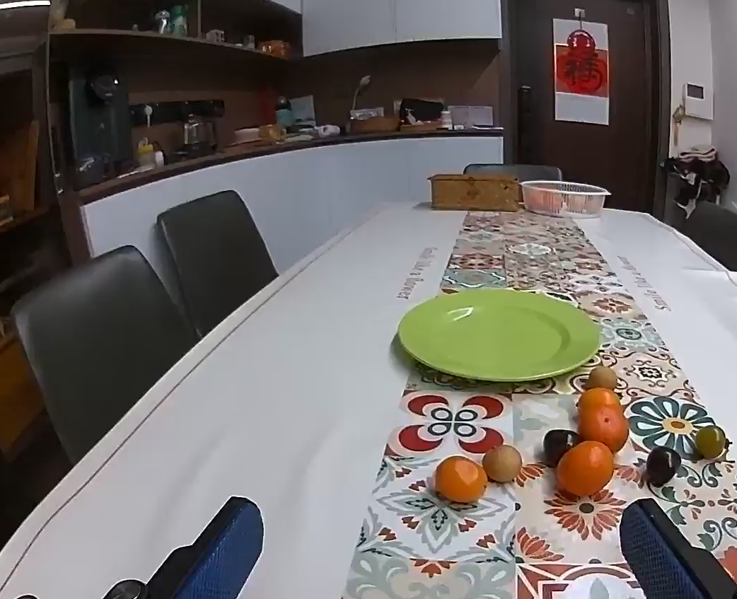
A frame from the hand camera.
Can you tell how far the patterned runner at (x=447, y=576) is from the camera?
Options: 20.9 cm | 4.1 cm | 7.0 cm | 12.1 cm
20.9 cm
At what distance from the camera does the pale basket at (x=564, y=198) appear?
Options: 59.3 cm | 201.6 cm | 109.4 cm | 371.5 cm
109.4 cm
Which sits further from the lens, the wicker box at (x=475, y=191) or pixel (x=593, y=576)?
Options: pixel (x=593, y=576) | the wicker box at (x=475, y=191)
the wicker box at (x=475, y=191)
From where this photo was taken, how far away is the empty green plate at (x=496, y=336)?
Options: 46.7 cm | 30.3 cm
46.7 cm
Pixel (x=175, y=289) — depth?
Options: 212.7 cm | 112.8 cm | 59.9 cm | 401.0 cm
112.8 cm
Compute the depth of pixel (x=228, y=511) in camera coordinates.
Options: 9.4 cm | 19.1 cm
9.4 cm
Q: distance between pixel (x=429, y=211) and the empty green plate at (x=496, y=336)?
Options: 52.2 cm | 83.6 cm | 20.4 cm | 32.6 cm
83.6 cm
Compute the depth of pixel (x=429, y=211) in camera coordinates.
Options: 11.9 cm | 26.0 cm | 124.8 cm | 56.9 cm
124.8 cm
